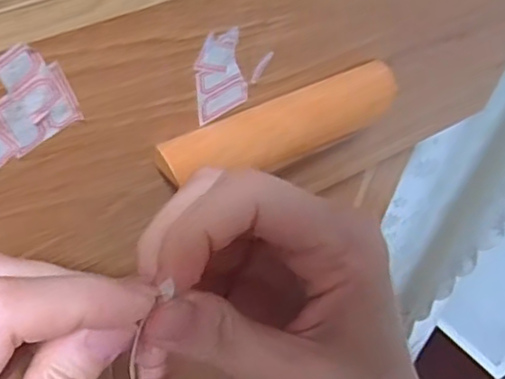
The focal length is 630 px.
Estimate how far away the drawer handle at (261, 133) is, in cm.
26.5
